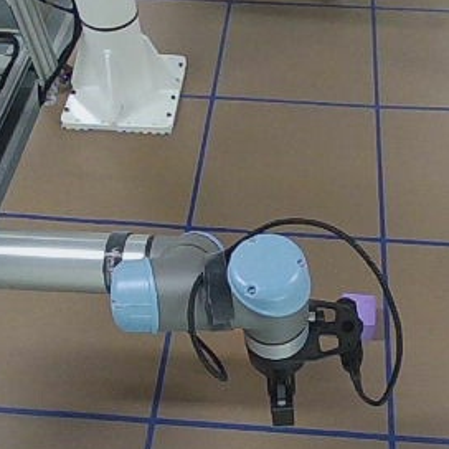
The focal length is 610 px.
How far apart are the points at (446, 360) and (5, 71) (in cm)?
231.0
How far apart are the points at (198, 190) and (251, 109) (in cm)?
27.2
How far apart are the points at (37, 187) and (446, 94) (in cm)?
98.2
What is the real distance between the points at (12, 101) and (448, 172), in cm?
196.7
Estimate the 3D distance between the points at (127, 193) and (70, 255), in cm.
60.7
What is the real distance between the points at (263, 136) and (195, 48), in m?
0.363
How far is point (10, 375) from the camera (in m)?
1.062
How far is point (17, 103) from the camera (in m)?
2.637
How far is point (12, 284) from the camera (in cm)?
72.6
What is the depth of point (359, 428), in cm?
101.3
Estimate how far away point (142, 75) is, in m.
1.398
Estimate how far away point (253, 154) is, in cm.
137.2
